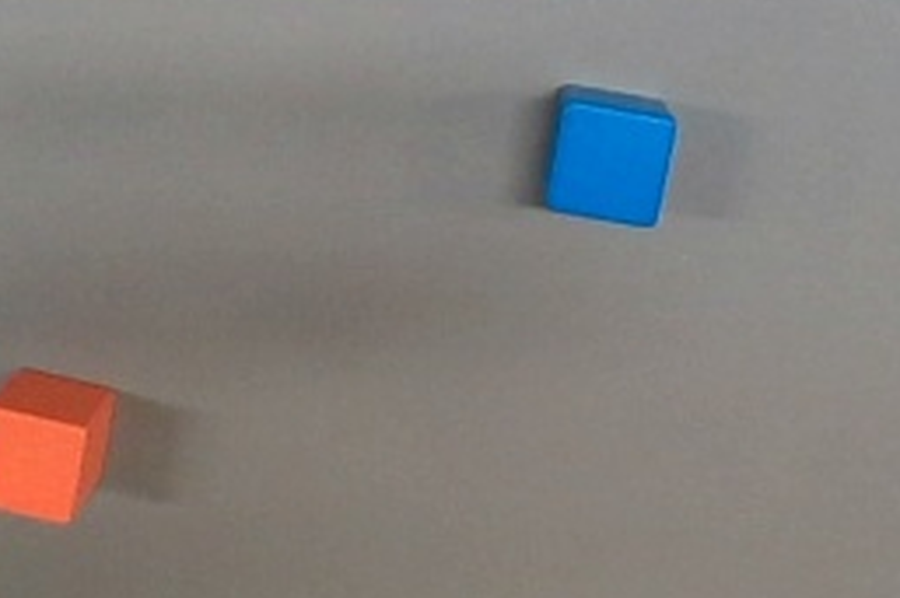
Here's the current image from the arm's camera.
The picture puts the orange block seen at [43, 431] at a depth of 61 cm.
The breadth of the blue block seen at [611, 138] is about 5 cm.
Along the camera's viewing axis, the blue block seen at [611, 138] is 58 cm out.
